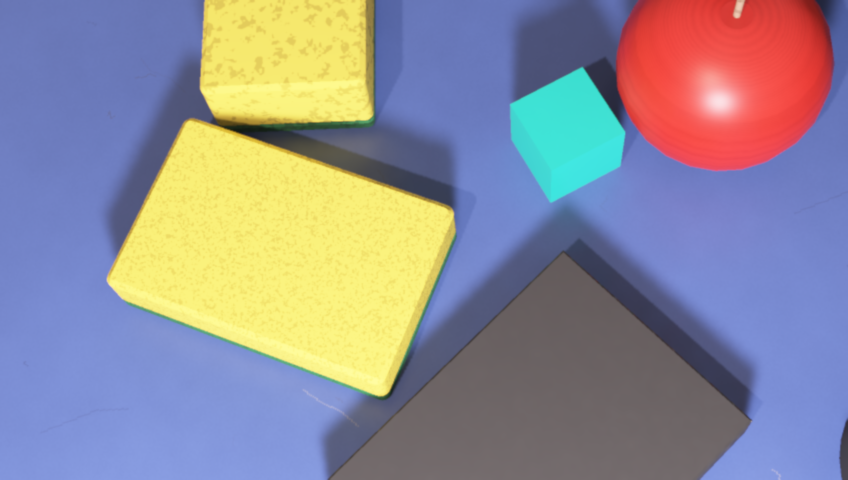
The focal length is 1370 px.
How far is the block seen at 566,134 from where the picture was taken? Roughly is fine. Write numbers in words.
=> twenty inches
Find the depth of the sponge seen at 286,257. Roughly is fine. Write numbers in words.
=> nineteen inches
From where this photo was taken, how far away is the point at 282,236? Roughly is fine. Write numbers in words.
=> twenty inches
For this image, determine the depth of the point at 568,79. Roughly is fine. Write numbers in words.
=> twenty inches
